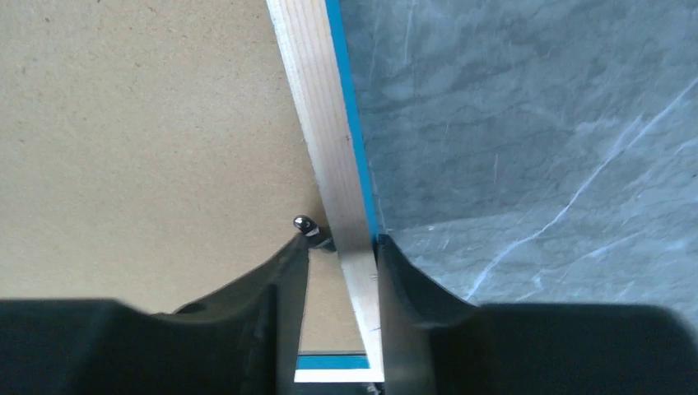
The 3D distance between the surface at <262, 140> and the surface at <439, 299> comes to 8.7 centimetres.
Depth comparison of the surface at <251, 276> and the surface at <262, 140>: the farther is the surface at <262, 140>.
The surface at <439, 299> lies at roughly 7.9 centimetres from the camera.
